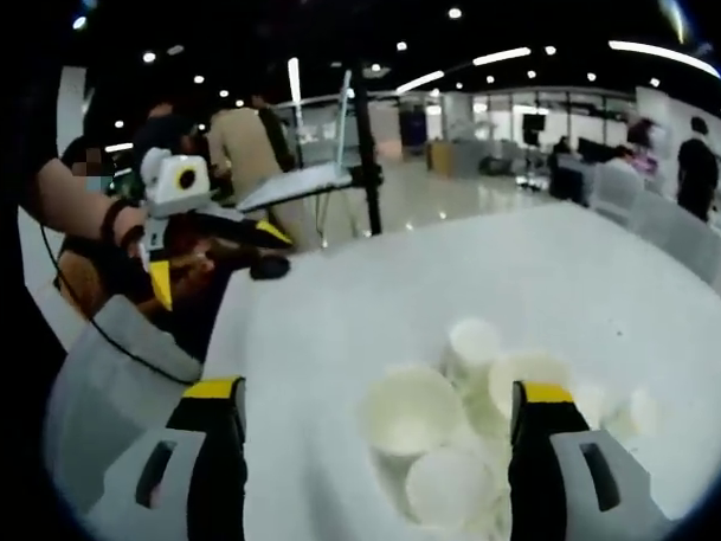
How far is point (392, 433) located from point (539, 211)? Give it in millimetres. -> 854 millimetres
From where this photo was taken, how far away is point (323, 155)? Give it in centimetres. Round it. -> 495 centimetres
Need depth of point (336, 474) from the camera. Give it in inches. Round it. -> 7 inches
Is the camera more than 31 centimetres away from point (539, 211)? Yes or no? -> Yes
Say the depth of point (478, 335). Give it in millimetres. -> 196 millimetres
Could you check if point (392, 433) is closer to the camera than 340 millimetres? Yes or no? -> Yes
